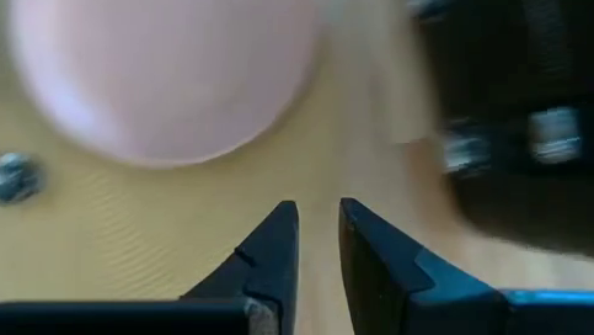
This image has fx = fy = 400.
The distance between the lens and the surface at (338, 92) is 289 mm.
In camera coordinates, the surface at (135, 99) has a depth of 268 mm.
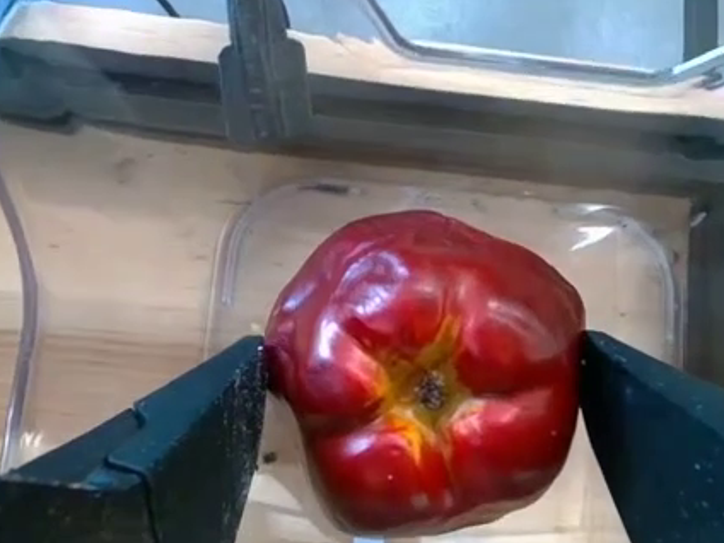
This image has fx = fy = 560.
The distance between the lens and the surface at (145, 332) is 166 mm.
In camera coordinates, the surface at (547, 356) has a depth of 94 mm.
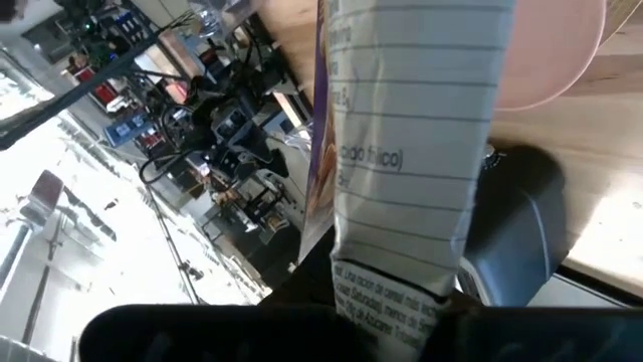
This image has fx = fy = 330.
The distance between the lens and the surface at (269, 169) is 639 mm.
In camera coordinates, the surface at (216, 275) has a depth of 5002 mm.
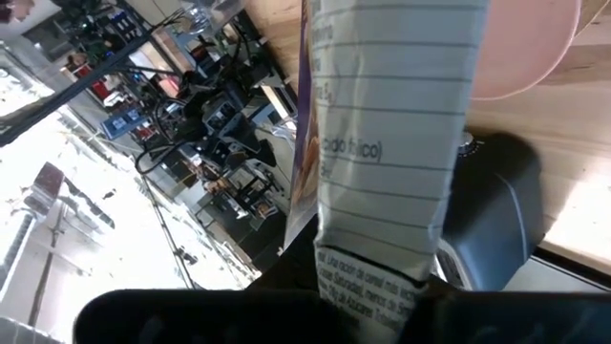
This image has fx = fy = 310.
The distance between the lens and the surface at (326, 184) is 68 mm.
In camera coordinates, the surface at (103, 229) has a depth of 4351 mm.
